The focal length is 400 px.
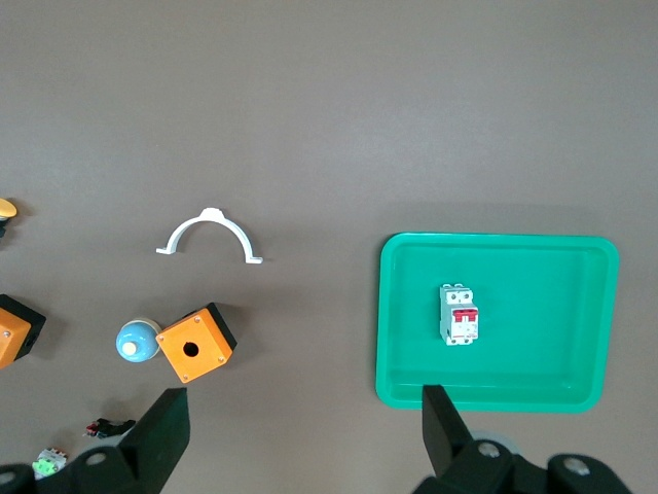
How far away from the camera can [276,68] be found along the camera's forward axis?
1.785 feet

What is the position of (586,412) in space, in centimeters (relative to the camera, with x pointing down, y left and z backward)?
(25.6, -39.9, -61.6)

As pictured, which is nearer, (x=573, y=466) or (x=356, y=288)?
(x=573, y=466)

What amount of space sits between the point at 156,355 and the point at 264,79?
1.456 ft

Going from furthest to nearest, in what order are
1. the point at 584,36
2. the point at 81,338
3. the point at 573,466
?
1. the point at 81,338
2. the point at 584,36
3. the point at 573,466

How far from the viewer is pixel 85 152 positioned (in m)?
0.569

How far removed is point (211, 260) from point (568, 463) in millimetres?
549

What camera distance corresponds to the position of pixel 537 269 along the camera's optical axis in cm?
58.0

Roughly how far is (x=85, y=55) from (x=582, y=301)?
0.793 metres

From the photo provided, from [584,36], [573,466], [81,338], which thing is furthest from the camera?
[81,338]

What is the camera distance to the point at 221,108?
555 mm

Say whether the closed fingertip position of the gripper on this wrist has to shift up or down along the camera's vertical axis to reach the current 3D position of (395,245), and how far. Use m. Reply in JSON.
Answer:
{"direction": "up", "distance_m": 0.064}

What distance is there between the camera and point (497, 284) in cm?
58.5

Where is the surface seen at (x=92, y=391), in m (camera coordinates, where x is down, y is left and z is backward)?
(0.228, 0.383, -0.630)

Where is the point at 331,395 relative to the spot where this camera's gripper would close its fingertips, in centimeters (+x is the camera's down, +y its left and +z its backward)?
(17.0, -1.1, -45.7)

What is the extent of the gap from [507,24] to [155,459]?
2.032 ft

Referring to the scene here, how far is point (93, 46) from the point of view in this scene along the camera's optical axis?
0.545 m

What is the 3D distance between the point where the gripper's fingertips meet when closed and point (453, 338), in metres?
0.412

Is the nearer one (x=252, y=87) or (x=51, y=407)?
(x=252, y=87)

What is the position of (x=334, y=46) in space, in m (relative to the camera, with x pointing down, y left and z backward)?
(-0.274, -0.004, -0.538)

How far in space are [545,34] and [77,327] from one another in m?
0.800

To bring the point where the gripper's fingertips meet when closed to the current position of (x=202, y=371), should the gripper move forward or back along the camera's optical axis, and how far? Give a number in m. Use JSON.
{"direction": "forward", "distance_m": 0.384}

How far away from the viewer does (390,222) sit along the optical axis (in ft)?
1.889

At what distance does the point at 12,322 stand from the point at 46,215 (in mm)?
160

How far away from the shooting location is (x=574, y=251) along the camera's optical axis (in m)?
0.574

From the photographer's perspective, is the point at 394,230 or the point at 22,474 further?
the point at 394,230

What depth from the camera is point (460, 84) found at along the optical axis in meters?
0.542
